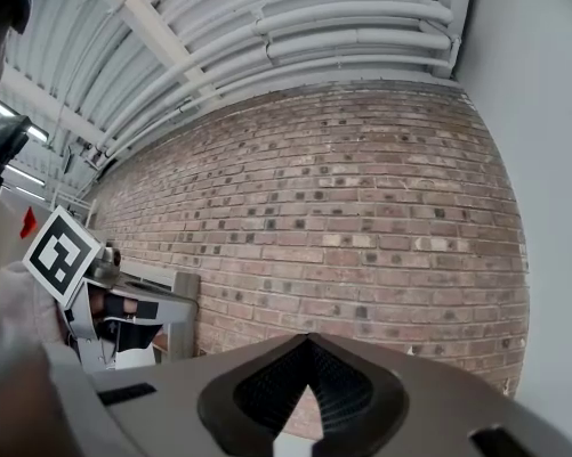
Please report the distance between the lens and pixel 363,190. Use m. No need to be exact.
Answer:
Around 0.59 m.
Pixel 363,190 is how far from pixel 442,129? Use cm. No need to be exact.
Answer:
Around 53 cm.
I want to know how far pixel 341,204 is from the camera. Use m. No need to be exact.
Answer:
Around 0.60 m.
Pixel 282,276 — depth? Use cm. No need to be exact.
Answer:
Around 59 cm.
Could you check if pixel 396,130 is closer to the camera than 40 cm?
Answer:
No.
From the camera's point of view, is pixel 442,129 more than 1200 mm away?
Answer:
No.
